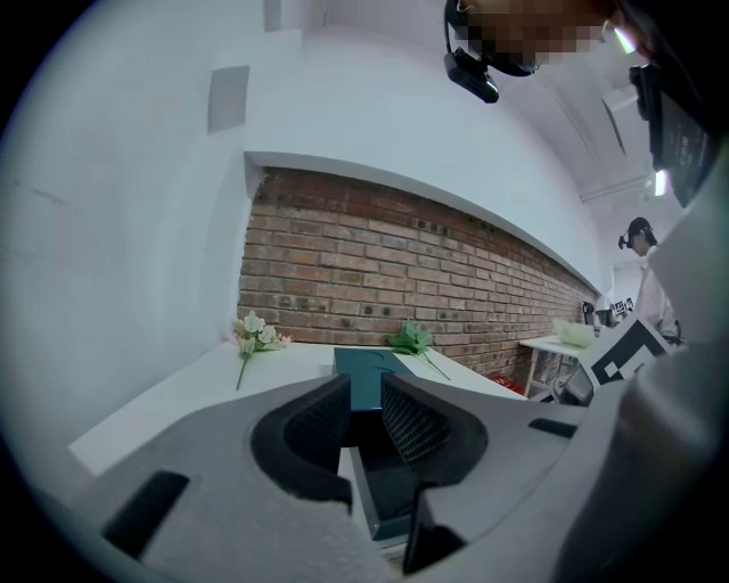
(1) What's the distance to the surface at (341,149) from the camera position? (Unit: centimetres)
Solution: 50.2 cm from the camera.
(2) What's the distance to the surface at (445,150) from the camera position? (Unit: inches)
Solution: Depth: 24.1 in.
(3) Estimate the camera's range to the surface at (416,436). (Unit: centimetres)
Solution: Close to 6.8 cm.
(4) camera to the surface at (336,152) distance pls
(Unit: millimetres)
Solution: The surface at (336,152) sits about 499 mm away.
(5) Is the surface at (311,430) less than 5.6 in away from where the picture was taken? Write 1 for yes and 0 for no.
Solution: 1
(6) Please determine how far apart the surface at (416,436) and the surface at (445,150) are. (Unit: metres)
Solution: That's roughly 0.961 m.
